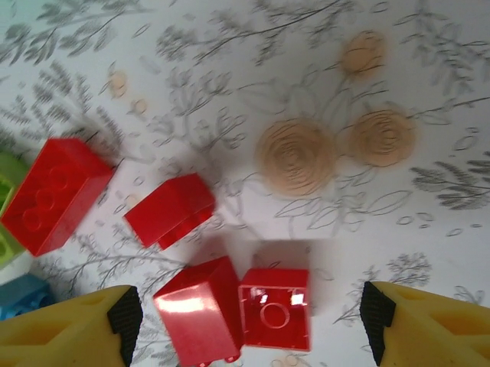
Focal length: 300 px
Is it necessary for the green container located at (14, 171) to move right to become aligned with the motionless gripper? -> Yes.
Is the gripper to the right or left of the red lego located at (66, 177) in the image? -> Right.
